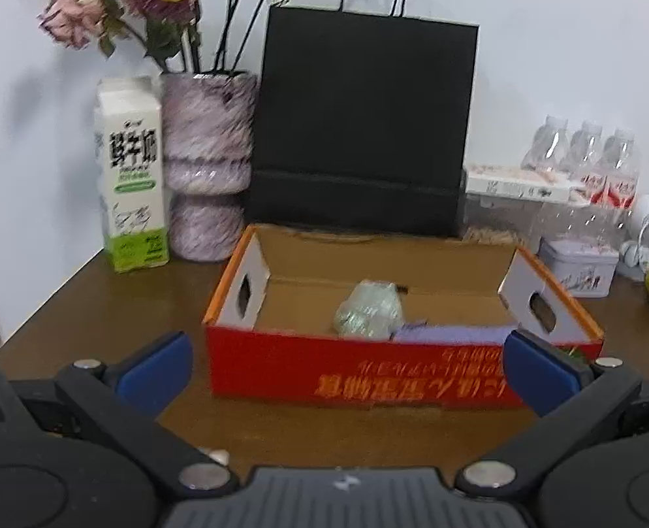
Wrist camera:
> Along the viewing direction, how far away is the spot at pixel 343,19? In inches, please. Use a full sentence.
The spot at pixel 343,19 has a depth from the camera of 20.3 inches.
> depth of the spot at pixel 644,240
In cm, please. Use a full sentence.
The camera sees the spot at pixel 644,240 at a depth of 64.1 centimeters.
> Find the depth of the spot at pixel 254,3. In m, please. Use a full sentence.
From the viewpoint of this photo, the spot at pixel 254,3 is 0.597 meters away.
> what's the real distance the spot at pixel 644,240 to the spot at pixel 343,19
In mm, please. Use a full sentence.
The spot at pixel 343,19 lies at a distance from the spot at pixel 644,240 of about 554 millimeters.
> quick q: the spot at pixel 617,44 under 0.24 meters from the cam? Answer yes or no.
no
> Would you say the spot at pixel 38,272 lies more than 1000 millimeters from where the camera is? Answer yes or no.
no
